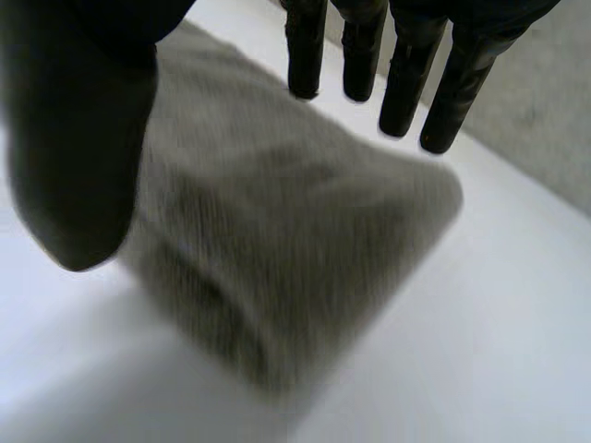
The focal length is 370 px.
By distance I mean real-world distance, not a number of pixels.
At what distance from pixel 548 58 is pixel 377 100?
0.249 m

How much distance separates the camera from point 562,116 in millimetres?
534

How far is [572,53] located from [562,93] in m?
0.053

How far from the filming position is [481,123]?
0.599 m

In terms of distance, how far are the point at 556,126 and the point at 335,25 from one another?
42.3 cm

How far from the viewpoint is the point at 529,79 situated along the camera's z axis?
54.5cm

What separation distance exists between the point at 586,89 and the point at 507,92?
0.098m

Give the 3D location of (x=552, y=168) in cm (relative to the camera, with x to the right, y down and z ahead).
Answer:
(40.4, -7.8, 55.9)

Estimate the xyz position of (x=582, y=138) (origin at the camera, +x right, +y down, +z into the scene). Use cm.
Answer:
(42.5, -11.7, 52.8)

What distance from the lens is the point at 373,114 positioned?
1.760ft

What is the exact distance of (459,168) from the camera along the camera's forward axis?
1.675ft

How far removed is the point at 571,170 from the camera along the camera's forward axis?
54.7 centimetres

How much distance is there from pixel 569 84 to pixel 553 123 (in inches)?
2.17

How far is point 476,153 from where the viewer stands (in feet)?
1.863

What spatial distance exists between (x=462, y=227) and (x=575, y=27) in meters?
0.346

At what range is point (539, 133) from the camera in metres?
0.556

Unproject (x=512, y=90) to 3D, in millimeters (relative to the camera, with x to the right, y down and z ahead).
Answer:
(342, -199, 561)

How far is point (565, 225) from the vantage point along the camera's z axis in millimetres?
506
